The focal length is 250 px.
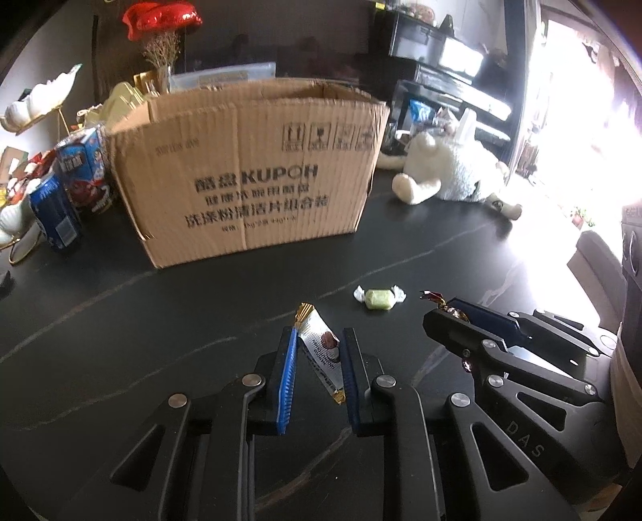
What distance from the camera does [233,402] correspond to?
6.5 centimetres

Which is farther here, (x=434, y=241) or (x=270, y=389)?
(x=434, y=241)

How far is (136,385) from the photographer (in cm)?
14.3

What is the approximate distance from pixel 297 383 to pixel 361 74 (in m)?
1.856

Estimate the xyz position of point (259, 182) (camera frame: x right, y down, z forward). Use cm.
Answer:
(-4.8, -7.4, 19.0)

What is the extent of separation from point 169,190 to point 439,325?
0.213 m

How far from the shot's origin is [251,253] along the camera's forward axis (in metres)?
0.248

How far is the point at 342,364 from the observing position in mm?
98

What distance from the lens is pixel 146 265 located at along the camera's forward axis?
221mm

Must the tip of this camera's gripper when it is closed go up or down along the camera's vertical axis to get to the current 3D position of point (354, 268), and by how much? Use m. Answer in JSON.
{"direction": "up", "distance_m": 0.038}

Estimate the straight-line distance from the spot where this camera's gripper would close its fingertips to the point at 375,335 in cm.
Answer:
9.0

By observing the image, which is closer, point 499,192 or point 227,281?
point 227,281

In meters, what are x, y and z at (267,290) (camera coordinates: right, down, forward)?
(-0.046, 0.017, 0.221)

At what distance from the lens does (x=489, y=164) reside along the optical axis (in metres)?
0.354

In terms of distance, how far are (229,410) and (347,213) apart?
0.227 meters

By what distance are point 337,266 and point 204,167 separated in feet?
0.514

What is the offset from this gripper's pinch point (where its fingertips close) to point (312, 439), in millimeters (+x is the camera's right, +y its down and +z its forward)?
(-4, 81, 12)

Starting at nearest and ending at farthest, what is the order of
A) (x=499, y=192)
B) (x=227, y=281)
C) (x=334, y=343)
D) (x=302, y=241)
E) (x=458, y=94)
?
(x=334, y=343)
(x=227, y=281)
(x=302, y=241)
(x=499, y=192)
(x=458, y=94)

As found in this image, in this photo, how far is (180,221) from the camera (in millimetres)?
188

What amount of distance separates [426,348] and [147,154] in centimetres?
27.6

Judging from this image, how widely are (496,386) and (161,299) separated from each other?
25.2 cm

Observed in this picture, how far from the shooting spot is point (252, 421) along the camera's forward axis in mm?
63

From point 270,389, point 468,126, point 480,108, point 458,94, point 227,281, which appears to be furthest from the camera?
point 480,108

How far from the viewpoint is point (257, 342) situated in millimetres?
187

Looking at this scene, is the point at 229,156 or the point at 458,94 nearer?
the point at 229,156

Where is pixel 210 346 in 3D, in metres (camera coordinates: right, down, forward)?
(-0.086, 0.060, 0.179)

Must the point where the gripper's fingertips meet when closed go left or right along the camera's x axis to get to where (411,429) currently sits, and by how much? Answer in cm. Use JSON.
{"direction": "right", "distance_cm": 2.5}
